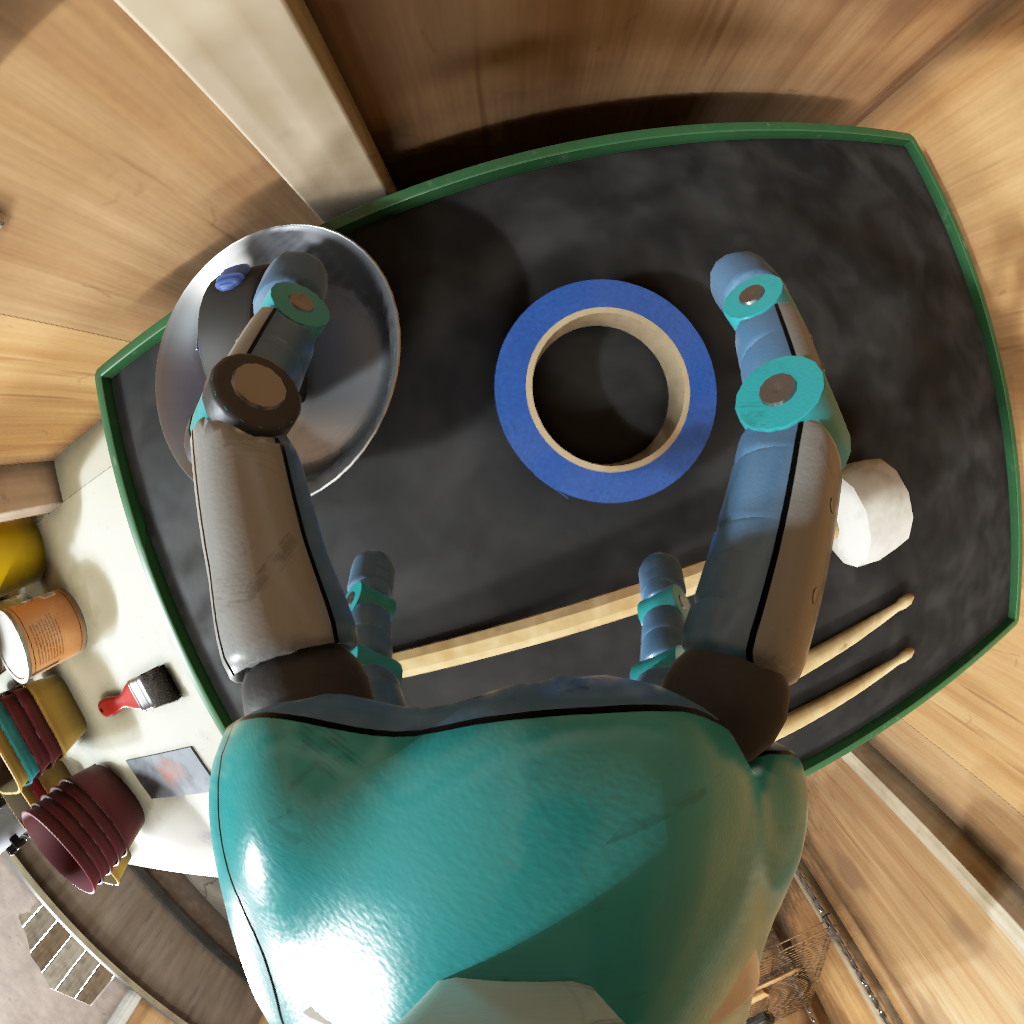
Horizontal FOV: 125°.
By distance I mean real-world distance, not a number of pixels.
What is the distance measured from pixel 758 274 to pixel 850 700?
0.339 meters

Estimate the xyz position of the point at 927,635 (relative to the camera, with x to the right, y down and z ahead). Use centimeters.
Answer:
(33.3, 9.9, 26.1)

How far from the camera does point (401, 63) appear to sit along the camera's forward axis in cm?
17.5

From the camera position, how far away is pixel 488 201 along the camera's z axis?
8.93 inches

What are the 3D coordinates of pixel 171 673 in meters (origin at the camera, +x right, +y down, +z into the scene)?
(-0.455, 0.216, 0.484)

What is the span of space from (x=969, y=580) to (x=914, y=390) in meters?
0.175

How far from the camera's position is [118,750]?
511 millimetres

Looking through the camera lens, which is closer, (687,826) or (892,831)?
(687,826)

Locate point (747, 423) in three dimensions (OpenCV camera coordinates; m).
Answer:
(0.033, -0.012, 0.059)

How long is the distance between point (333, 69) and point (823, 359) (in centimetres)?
31.9

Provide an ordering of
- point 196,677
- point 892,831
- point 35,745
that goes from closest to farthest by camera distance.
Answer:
1. point 196,677
2. point 35,745
3. point 892,831

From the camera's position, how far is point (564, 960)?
0.021 m

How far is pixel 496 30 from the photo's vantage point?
16.6cm

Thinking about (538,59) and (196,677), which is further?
(196,677)

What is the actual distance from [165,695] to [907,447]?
32.76 inches

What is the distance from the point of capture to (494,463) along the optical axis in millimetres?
247

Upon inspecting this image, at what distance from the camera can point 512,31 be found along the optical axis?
0.169 meters

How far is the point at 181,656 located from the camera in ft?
0.839

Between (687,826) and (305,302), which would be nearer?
(687,826)

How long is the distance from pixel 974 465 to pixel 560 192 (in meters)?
0.373

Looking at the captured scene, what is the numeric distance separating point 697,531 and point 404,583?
16.8 centimetres

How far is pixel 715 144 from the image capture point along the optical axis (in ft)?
0.713

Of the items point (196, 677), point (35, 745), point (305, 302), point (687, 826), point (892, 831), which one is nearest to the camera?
point (687, 826)
